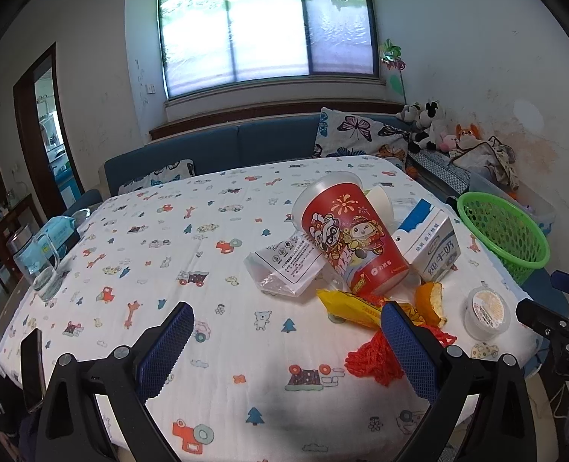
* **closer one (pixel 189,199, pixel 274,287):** Pixel 274,287
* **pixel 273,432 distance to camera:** 15 cm
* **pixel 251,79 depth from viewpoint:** 179 cm
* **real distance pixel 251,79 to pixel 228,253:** 203 cm
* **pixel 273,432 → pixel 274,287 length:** 15 cm
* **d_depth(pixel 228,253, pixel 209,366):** 15 cm
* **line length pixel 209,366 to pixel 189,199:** 44 cm
